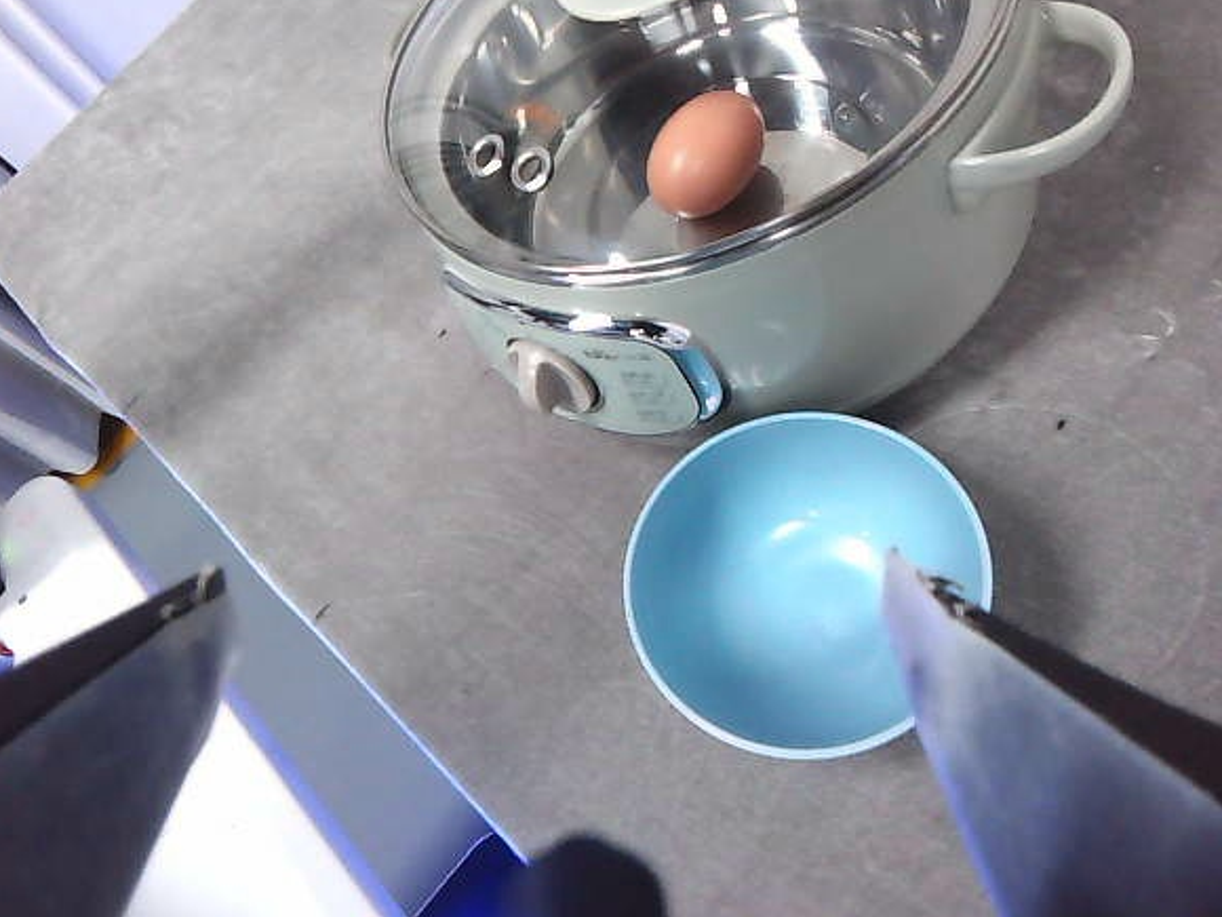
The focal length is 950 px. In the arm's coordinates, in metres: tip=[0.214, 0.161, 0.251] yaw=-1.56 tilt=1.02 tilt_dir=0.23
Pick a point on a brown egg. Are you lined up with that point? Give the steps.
Brown egg: at (704, 159)
Going straight down, the gripper lands at: (797, 883)
Error right in the picture: about 0.009 m (as if seen from straight overhead; perspective puts the point's pixel left of the landing spot)
Error up in the picture: about 0.250 m
Picture right, in the arm's axes = (cos(yaw), sin(yaw)) = (cos(-1.56), sin(-1.56)) = (0.011, -1.000)
Picture up, in the arm's axes = (-sin(yaw), cos(yaw)) = (1.000, 0.011)
Move = error right * picture right + error up * picture up = 0.009 * (0.011, -1.000) + 0.250 * (1.000, 0.011) = (0.250, -0.006) m
Target = tip + move = (0.214, 0.161) + (0.250, -0.006) = (0.464, 0.155) m
Length of the move = sqrt(0.250^2 + (-0.006)^2) = 0.250 m
Lined up (within 0.02 m)? 0.250 >= 0.02, so no
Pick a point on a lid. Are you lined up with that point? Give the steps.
Lid: at (877, 1)
Going straight down, the gripper lands at: (797, 883)
Error right in the picture: about 0.086 m
Error up in the picture: about 0.302 m
Picture right, in the arm's axes = (cos(yaw), sin(yaw)) = (cos(-1.56), sin(-1.56)) = (0.011, -1.000)
Picture up, in the arm's axes = (-sin(yaw), cos(yaw)) = (1.000, 0.011)
Move = error right * picture right + error up * picture up = 0.086 * (0.011, -1.000) + 0.302 * (1.000, 0.011) = (0.303, -0.083) m
Target = tip + move = (0.214, 0.161) + (0.303, -0.083) = (0.517, 0.078) m
Length of the move = sqrt(0.303^2 + (-0.083)^2) = 0.314 m
Lined up (within 0.02 m)? 0.314 >= 0.02, so no
